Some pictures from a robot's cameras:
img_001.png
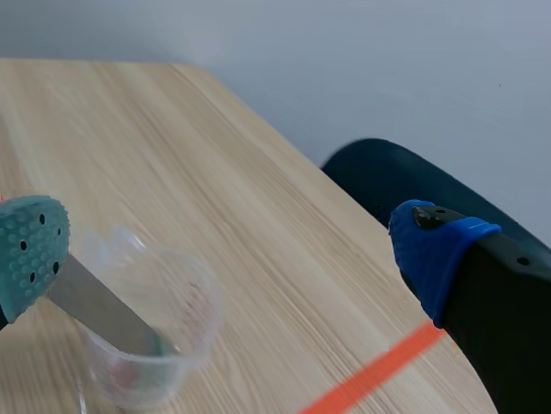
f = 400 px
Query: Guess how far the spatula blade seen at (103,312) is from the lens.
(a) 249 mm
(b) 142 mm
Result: (a) 249 mm
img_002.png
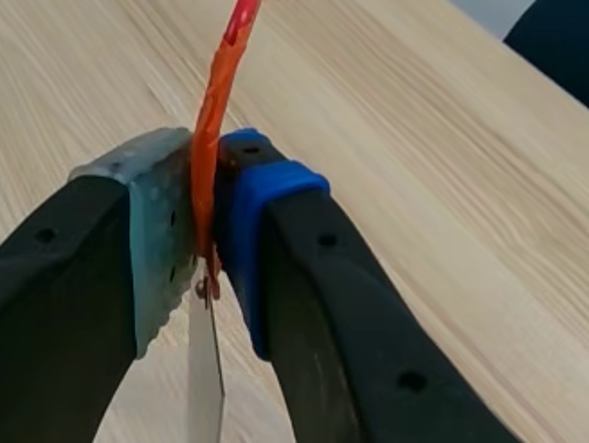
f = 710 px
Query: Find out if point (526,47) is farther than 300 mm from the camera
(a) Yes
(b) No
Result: (a) Yes
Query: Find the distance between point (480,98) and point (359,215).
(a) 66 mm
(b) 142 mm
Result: (b) 142 mm
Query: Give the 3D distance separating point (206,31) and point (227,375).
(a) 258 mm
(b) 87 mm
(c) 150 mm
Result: (a) 258 mm
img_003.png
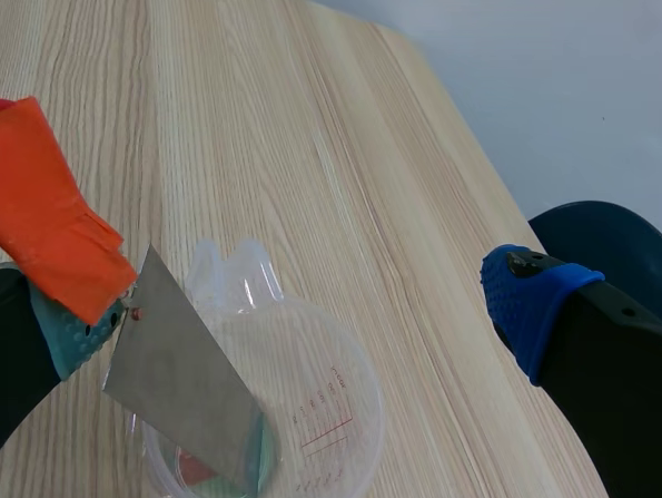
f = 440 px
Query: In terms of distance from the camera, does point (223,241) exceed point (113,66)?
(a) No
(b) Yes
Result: (a) No
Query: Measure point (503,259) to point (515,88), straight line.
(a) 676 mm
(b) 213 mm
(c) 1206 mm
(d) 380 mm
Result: (a) 676 mm
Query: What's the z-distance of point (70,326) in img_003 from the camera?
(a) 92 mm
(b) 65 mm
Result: (a) 92 mm
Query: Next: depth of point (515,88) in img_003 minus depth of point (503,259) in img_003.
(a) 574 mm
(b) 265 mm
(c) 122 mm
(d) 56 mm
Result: (a) 574 mm
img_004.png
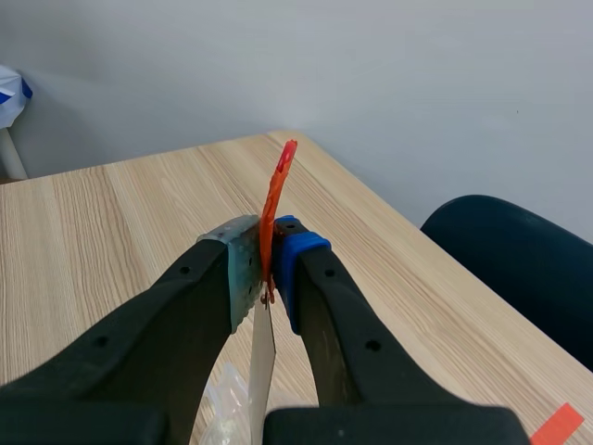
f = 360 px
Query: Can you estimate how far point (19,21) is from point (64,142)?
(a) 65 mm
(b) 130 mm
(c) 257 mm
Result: (c) 257 mm
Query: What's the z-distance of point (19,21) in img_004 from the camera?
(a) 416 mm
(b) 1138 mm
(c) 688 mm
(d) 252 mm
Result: (c) 688 mm
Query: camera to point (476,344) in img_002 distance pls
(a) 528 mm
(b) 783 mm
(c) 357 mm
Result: (c) 357 mm
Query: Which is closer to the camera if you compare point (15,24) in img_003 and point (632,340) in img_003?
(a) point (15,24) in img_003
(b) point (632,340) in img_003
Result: (b) point (632,340) in img_003
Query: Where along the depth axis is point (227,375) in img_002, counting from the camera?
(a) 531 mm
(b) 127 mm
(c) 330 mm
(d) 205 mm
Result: (c) 330 mm
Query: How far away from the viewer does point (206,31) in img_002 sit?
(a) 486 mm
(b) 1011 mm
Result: (a) 486 mm
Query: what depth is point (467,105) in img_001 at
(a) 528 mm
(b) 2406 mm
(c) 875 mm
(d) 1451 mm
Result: (c) 875 mm
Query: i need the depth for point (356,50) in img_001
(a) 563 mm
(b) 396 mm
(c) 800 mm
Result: (c) 800 mm
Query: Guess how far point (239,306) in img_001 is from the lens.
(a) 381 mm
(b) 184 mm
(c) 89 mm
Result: (a) 381 mm
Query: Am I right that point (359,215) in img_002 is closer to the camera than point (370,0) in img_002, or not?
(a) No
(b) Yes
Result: (b) Yes
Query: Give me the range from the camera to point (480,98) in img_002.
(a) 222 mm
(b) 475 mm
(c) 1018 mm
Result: (b) 475 mm
